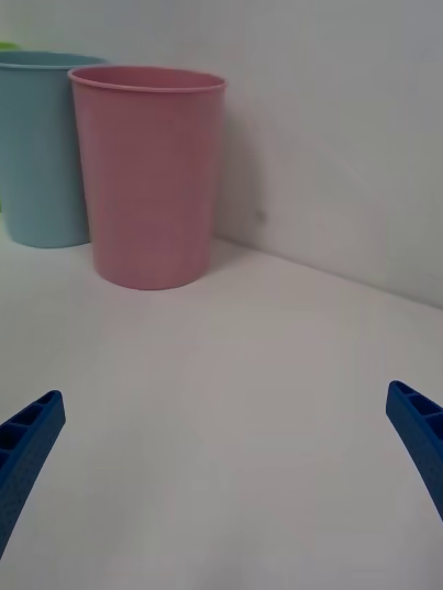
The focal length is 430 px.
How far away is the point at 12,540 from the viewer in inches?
10.54

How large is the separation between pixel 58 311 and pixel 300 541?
1.035 feet

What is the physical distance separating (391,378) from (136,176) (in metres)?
0.31

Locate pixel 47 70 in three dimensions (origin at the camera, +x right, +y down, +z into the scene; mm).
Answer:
(-184, -238, 445)

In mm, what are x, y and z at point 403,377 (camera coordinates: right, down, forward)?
(173, 78, 412)

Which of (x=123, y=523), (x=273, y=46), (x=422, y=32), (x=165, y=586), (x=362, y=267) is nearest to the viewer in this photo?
(x=165, y=586)

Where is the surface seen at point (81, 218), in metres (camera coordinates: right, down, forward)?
(-0.182, -0.101, 0.559)

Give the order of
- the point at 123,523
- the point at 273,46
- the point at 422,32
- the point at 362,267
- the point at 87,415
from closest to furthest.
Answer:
1. the point at 123,523
2. the point at 87,415
3. the point at 422,32
4. the point at 273,46
5. the point at 362,267

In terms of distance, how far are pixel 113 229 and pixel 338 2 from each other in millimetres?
327

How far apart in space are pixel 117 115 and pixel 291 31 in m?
0.22

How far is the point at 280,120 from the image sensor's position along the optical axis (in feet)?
1.65

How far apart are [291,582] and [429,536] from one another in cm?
10.0

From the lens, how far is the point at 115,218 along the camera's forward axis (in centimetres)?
45.7

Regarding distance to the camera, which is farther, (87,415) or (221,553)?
(87,415)

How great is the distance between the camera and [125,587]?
0.824 ft

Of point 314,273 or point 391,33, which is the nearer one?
point 391,33

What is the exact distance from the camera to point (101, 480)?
30.3cm

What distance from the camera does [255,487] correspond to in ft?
1.01

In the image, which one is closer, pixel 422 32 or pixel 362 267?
pixel 422 32

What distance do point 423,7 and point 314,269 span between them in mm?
305

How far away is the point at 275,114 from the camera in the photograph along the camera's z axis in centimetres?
50.3

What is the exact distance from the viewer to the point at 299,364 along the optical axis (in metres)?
0.42

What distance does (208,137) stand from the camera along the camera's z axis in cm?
43.4
